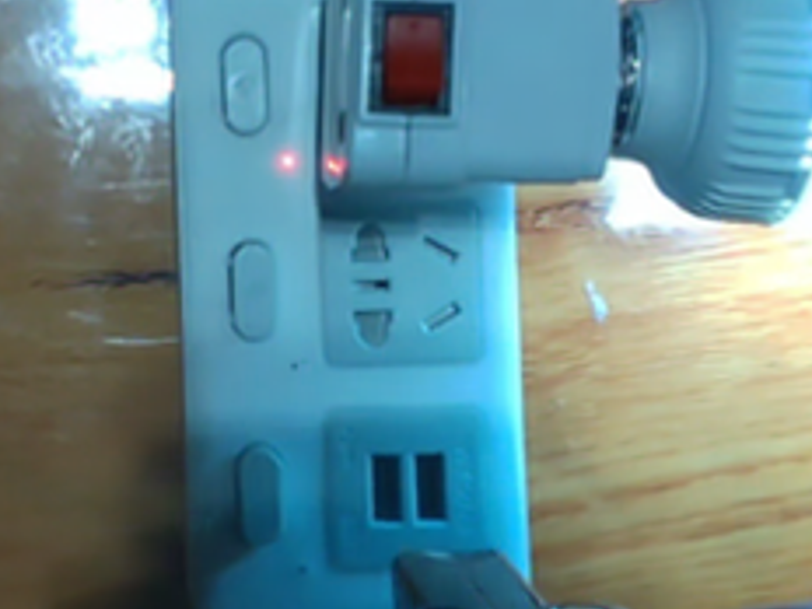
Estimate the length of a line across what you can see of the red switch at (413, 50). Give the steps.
Physical size ≈ 1.6 cm
Edge pixels: (413, 12), (413, 110)
Apparent size = 110 - 12 = 98 px
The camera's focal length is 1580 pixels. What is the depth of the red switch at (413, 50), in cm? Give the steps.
Depth = focal length · physical size / apparent size = 1580 · 1.6 / 98 = 25.8 cm
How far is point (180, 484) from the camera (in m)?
0.356
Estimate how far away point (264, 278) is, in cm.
32.5
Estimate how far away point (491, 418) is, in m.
0.326
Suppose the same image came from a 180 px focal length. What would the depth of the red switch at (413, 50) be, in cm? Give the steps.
Depth = focal length · physical size / apparent size = 180 · 1.6 / 98 = 2.9 cm
